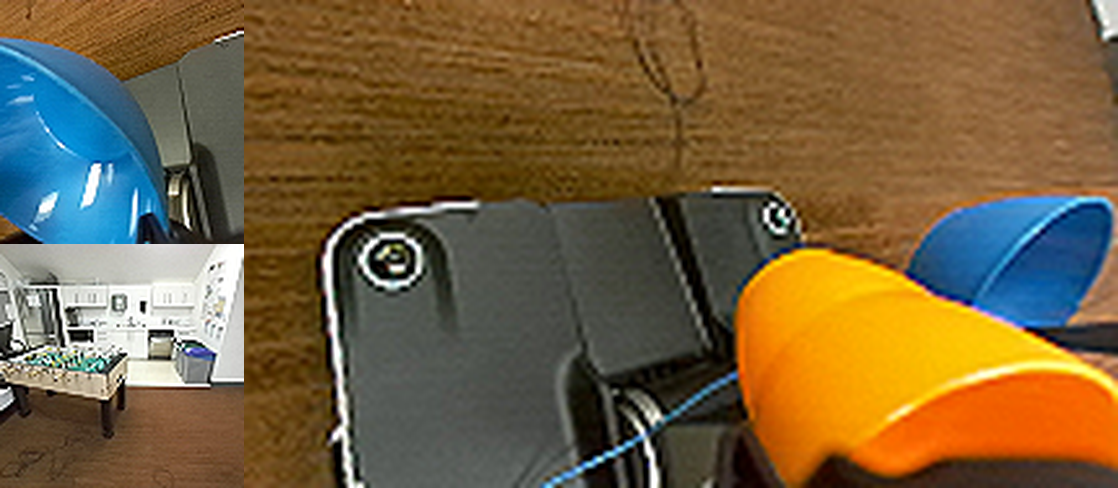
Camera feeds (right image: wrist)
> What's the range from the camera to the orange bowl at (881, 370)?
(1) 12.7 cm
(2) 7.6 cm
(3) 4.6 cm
(1) 12.7 cm
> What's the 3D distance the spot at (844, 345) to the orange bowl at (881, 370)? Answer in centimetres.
1.5 cm
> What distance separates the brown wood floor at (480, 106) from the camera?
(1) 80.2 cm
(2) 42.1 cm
(1) 80.2 cm
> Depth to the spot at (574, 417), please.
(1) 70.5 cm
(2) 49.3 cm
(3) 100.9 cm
(2) 49.3 cm
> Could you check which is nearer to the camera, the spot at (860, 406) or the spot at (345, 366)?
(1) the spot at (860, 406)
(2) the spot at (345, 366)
(1) the spot at (860, 406)
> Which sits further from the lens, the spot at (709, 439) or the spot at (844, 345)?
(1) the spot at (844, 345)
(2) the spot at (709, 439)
(2) the spot at (709, 439)
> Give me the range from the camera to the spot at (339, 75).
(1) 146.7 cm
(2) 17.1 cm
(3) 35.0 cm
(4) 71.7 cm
(4) 71.7 cm
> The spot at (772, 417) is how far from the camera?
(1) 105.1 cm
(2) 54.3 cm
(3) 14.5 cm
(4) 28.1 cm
(3) 14.5 cm
